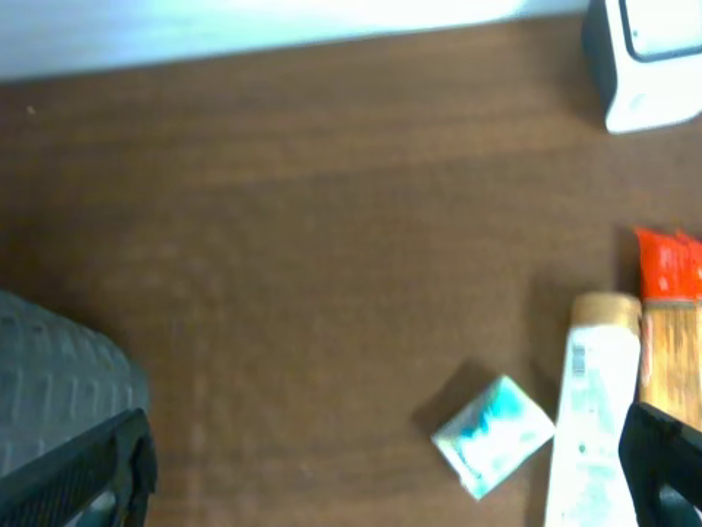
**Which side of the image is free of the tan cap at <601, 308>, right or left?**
left

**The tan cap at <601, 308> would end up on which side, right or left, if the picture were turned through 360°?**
right

